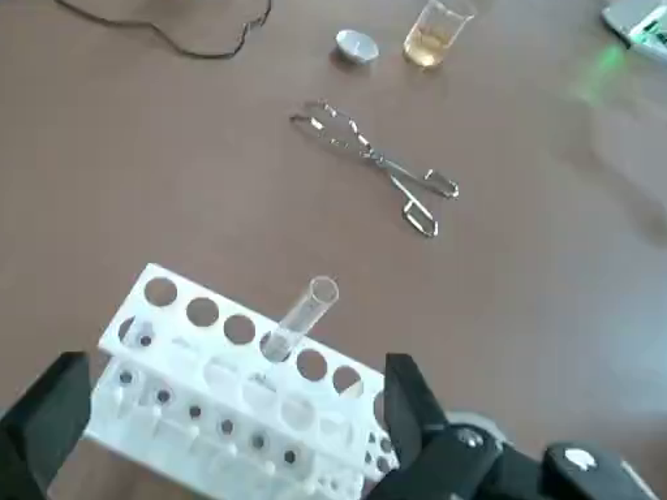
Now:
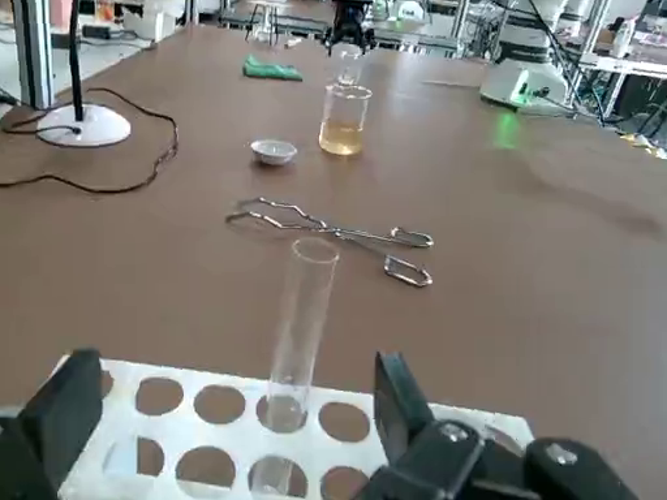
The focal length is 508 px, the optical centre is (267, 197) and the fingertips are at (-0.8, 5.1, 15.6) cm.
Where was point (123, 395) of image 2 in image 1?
[179, 305]
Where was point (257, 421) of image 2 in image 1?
[258, 348]
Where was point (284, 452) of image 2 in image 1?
[268, 373]
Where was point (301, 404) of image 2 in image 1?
[291, 344]
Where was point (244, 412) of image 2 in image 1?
[252, 339]
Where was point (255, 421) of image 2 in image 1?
[257, 348]
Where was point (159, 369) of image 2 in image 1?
[205, 290]
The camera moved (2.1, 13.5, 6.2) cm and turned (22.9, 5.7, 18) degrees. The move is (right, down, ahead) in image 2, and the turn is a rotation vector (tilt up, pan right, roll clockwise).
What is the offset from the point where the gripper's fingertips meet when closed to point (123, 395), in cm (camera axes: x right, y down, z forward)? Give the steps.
Same point in image 1: (179, 305)
Lens distortion: small
With the camera's turn undone = (179, 305) rotated by (-22.9, -5.7, -18) degrees = (186, 592)
Parallax in y = 592 - 395 = 197 px
Pixels from centre = 592 - 197 = 395 px
Depth = (focal length * move down - pixels from centre * move ahead) / parallax = (508 * 13.5 - 395 * 6.2) / 197 = (6858 - 2449) / 197 = 4409 / 197 = 22.4 cm
Right of the camera = (x - centre x) * depth / focal length = (123 - 267) * 22.4 / 508 = -6.3 cm
Down from the camera = (y - centre y) * depth / focal length = (395 - 197) * 22.4 / 508 = 8.7 cm
From the fingertips = (right, down, depth) - fingertips = (-6.3, 8.7, 22.4) - (-0.8, 5.1, 15.6) = (-5.5, 3.6, 6.8) cm
If I closed now, would that point be between the fingertips? no
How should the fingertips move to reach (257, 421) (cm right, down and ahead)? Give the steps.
Same point in image 1: (258, 348)
Lens distortion: small
With the camera's turn undone = (258, 348) rotated by (-22.9, -5.7, -18) degrees = (295, 615)
Parallax in y = 615 - 421 = 194 px
Pixels from centre = 615 - 197 = 418 px
Depth = (focal length * move down - pixels from centre * move ahead) / parallax = (508 * 13.5 - 418 * 6.2) / 194 = (6858 - 2591.6) / 194 = 4266.4 / 194 = 22.0 cm
Right of the camera = (x - centre x) * depth / focal length = (257 - 267) * 22.0 / 508 = -0.4 cm
Down from the camera = (y - centre y) * depth / focal length = (421 - 197) * 22.0 / 508 = 9.7 cm
From the fingertips = (right, down, depth) - fingertips = (-0.4, 9.7, 22.0) - (-0.8, 5.1, 15.6) = (0.4, 4.6, 6.4) cm
If I closed now, would that point be between the fingertips? no
